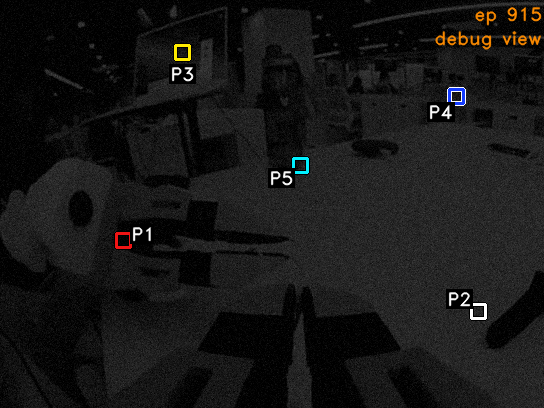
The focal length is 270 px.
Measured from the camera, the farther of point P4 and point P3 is point P4.
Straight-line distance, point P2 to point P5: 438 mm.
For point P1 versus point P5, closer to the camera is point P1.
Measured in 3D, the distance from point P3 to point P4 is 2208 mm.
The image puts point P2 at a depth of 146 mm.
